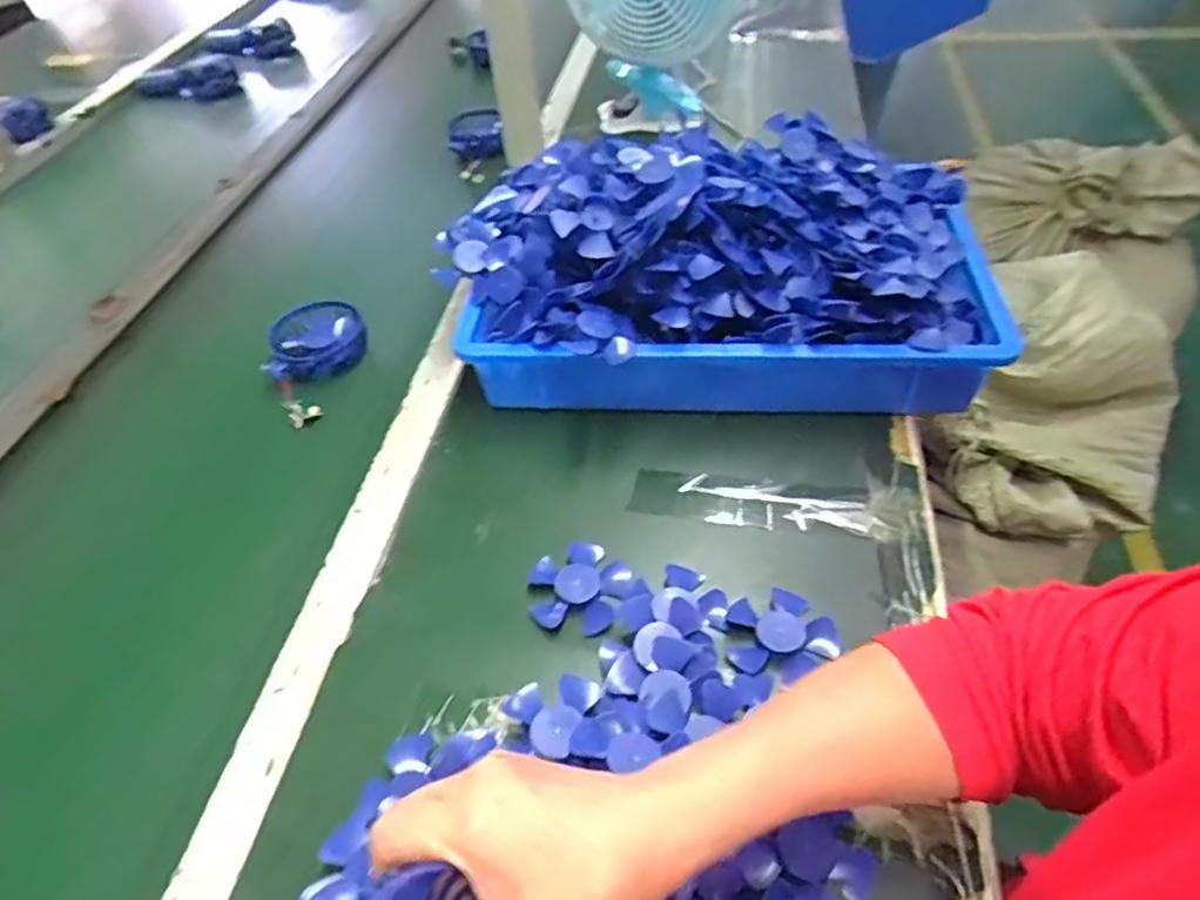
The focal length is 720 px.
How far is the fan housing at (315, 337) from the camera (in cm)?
70.1
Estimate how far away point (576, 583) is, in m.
0.509
